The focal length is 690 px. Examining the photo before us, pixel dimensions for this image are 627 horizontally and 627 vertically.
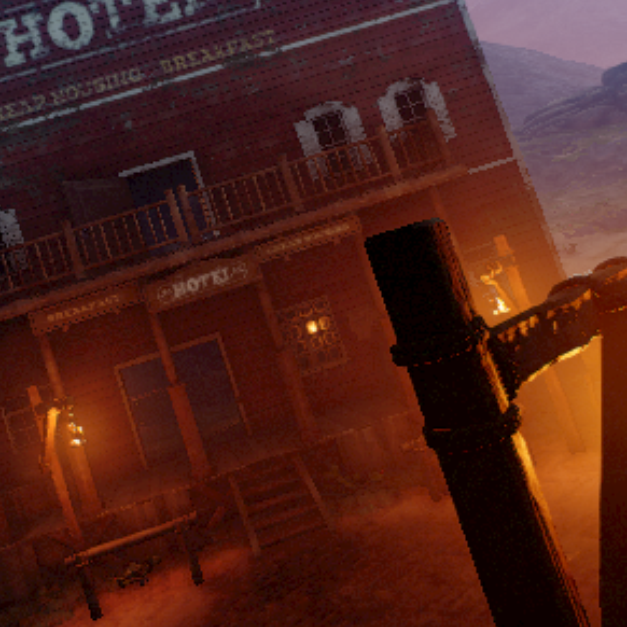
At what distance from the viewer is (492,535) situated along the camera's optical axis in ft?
5.73

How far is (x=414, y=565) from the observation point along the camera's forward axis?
8.65m

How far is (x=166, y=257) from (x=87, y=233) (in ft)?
9.38

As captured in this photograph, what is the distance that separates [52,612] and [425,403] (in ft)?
33.9

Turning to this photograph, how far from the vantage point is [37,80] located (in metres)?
14.4

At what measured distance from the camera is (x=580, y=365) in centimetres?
1671

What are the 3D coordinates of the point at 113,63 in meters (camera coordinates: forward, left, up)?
(14.75, 4.55, 5.69)

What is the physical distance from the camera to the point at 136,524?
11.6m

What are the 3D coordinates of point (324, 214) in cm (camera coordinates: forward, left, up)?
(1218, -13, 178)

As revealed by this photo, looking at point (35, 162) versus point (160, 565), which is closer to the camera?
point (160, 565)

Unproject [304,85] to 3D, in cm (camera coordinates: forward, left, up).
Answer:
(1563, 26, 527)

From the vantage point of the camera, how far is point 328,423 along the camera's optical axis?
1363 centimetres

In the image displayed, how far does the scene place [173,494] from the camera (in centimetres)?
1178

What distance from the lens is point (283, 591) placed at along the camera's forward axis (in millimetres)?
8916

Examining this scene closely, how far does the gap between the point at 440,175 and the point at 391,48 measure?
5.05 metres

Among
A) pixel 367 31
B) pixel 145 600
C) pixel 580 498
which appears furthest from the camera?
pixel 367 31

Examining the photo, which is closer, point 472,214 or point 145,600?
point 145,600

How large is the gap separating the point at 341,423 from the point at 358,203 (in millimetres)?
4087

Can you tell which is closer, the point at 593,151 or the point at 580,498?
the point at 580,498

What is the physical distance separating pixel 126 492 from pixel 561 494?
7.36 metres

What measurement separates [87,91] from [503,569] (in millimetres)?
15071

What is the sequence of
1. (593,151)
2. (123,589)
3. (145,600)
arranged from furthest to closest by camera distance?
1. (593,151)
2. (123,589)
3. (145,600)

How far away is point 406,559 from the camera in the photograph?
29.2 feet
